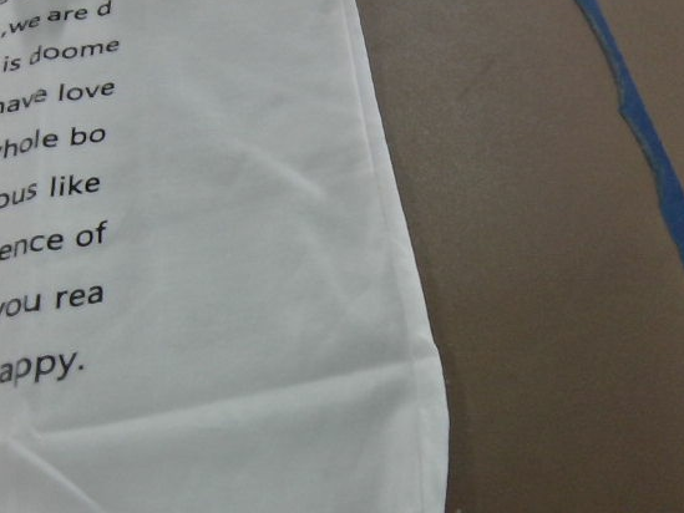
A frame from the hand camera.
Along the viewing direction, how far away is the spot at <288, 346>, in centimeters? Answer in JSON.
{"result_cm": 18.4}
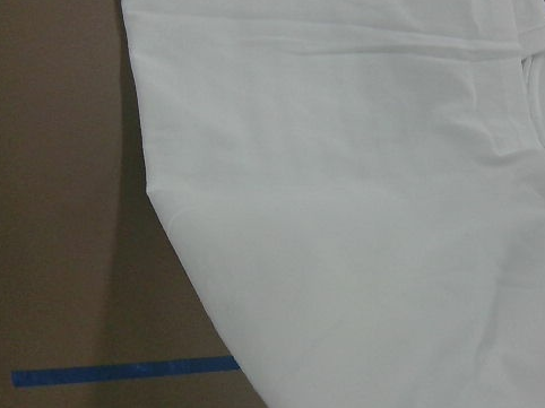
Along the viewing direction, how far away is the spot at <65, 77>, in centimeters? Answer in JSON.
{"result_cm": 35.2}
